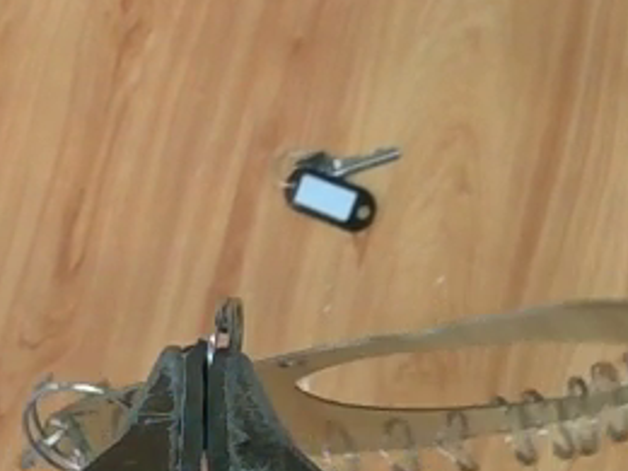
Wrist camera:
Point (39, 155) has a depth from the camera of 577 mm.
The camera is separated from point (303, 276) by 499 mm.
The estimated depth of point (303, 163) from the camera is 517 mm.
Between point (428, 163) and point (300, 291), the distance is 85 mm.
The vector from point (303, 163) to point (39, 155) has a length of 160 mm.
